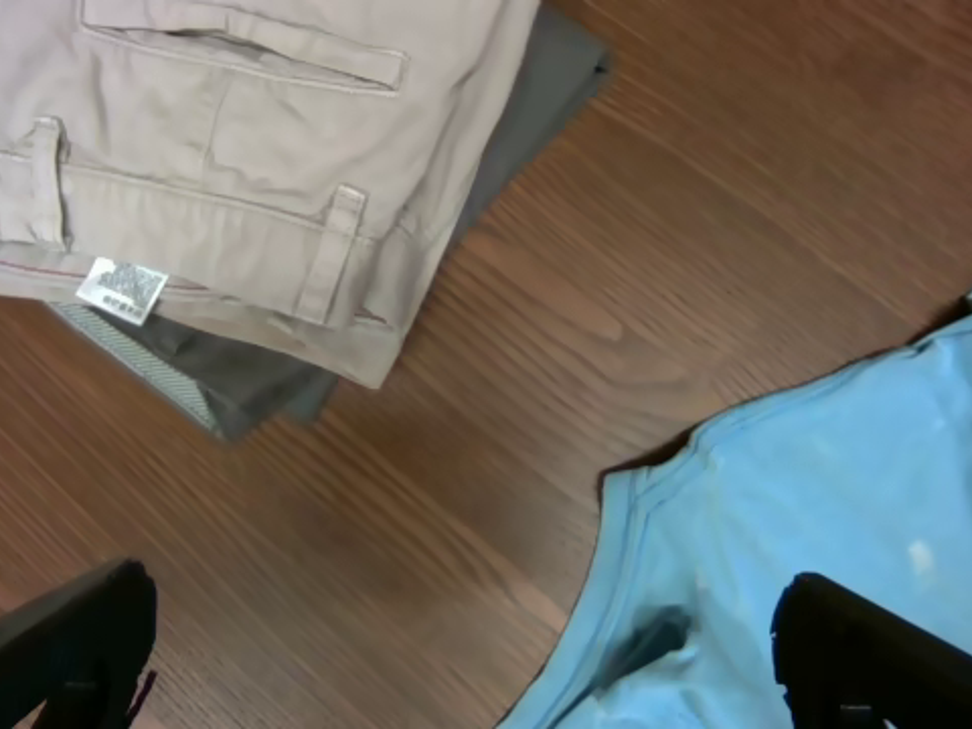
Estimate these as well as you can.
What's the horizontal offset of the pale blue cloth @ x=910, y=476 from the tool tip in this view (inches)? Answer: The side offset from the fingertips to the pale blue cloth @ x=910, y=476 works out to 8.2 in to the right.
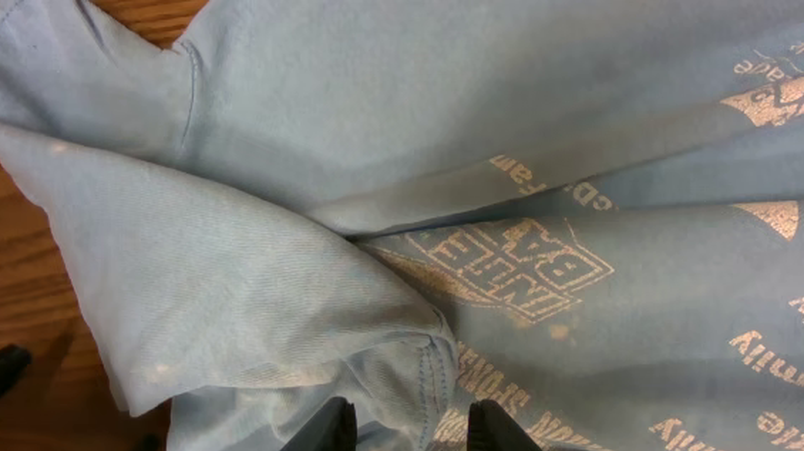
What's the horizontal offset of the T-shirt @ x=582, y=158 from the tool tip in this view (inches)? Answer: The side offset from the fingertips to the T-shirt @ x=582, y=158 works out to 2.1 in to the right.
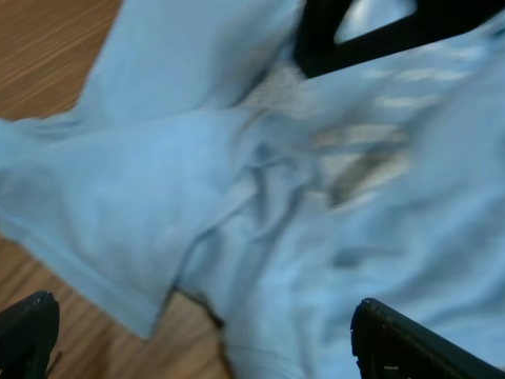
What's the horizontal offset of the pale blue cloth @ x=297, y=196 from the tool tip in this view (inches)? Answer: The side offset from the fingertips to the pale blue cloth @ x=297, y=196 works out to 2.1 in to the right.
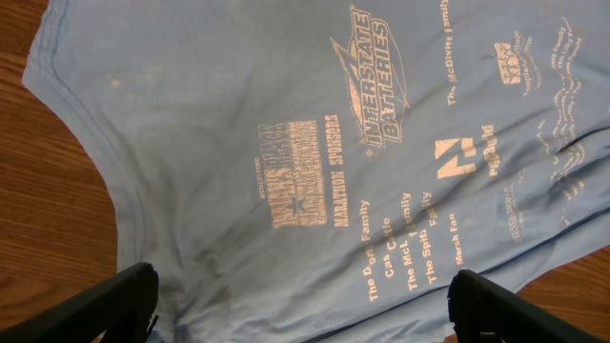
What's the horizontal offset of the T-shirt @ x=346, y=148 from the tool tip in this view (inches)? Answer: The side offset from the fingertips to the T-shirt @ x=346, y=148 works out to 1.4 in to the right.
